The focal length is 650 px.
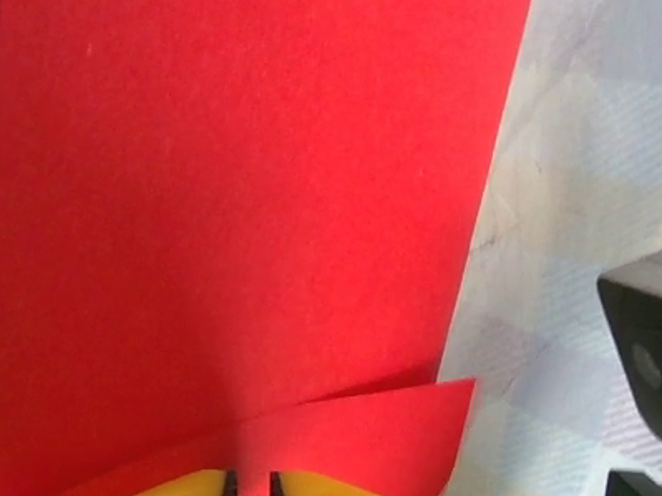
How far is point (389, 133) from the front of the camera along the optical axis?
0.330 ft

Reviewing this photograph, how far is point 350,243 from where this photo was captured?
100mm

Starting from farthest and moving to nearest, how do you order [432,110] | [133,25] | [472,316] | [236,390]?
1. [472,316]
2. [432,110]
3. [236,390]
4. [133,25]

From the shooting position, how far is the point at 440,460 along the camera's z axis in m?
0.150

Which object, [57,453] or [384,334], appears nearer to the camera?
[57,453]

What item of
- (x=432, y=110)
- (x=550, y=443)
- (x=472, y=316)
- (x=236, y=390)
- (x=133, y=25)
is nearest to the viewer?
(x=133, y=25)

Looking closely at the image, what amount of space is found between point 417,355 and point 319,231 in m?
0.045

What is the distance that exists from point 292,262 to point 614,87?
0.426 ft

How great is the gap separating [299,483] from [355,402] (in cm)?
3.3

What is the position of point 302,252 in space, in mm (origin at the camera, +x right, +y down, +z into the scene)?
(-4, 1, 92)

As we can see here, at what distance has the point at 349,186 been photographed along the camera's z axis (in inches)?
3.77

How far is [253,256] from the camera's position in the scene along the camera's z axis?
0.084 meters

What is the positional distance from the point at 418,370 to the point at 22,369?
0.277 feet

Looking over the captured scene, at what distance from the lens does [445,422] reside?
0.146 m

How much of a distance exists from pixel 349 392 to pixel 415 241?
2.8cm

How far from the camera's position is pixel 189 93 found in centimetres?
6.9

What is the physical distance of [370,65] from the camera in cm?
9.3

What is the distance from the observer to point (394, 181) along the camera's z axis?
105 mm

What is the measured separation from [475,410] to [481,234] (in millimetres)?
51

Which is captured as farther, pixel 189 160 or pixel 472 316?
pixel 472 316

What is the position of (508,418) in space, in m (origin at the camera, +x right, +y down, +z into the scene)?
(0.050, 0.048, 0.191)

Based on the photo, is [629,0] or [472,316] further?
[629,0]

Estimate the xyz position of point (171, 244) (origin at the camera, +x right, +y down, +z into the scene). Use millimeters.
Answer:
(-18, 0, 73)
